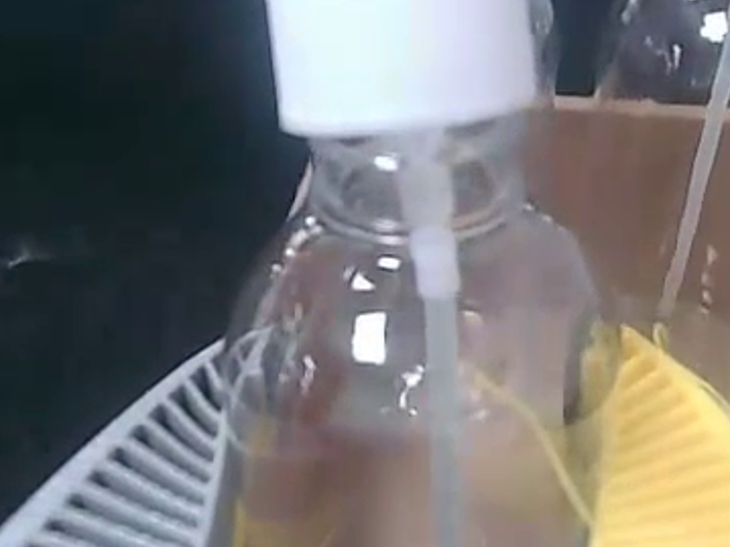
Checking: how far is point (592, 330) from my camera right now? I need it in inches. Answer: Point (592, 330) sits about 4.0 in away.
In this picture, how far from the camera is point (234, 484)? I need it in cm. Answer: It's roughly 10.3 cm from the lens.
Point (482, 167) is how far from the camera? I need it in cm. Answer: Maybe 8.9 cm.
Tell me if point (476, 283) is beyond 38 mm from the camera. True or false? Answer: true
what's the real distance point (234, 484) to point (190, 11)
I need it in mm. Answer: Just about 255 mm.
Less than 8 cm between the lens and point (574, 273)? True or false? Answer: false
